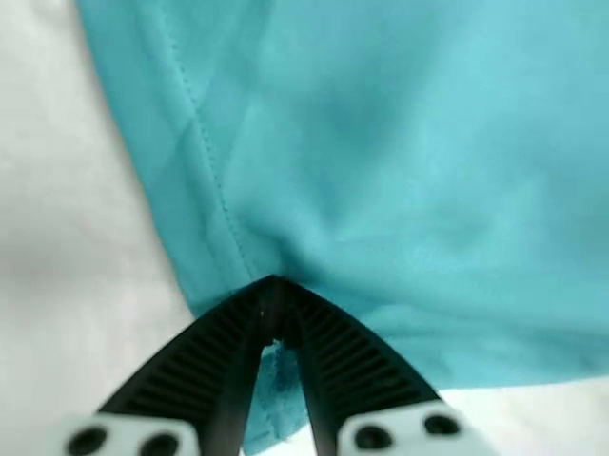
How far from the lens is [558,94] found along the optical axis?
0.358 feet

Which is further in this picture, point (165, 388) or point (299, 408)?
point (299, 408)

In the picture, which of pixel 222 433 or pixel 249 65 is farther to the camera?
pixel 249 65

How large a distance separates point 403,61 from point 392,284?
0.059m

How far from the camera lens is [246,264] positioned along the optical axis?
0.395 ft

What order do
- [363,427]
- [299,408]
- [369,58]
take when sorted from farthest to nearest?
[299,408] → [369,58] → [363,427]

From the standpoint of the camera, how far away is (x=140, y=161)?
4.31 inches

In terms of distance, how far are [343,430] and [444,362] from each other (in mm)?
67

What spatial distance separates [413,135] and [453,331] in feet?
0.194

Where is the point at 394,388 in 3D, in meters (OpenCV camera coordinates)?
(0.018, 0.032, 0.086)

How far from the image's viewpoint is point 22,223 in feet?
0.378

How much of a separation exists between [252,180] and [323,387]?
0.179 feet

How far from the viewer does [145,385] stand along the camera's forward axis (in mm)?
86

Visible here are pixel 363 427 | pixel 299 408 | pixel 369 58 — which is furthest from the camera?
pixel 299 408

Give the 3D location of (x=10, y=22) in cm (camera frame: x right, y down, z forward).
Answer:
(-6.8, -4.8, 9.8)

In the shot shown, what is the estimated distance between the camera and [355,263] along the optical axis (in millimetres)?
118

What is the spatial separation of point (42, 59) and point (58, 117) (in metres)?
0.013

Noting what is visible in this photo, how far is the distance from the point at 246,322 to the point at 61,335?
0.062 m

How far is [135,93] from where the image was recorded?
10.5 centimetres

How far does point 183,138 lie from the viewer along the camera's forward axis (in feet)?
0.355

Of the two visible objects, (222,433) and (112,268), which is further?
(112,268)

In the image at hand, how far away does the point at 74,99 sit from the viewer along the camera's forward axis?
104 mm

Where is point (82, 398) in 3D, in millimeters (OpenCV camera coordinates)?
(-69, 53, 135)
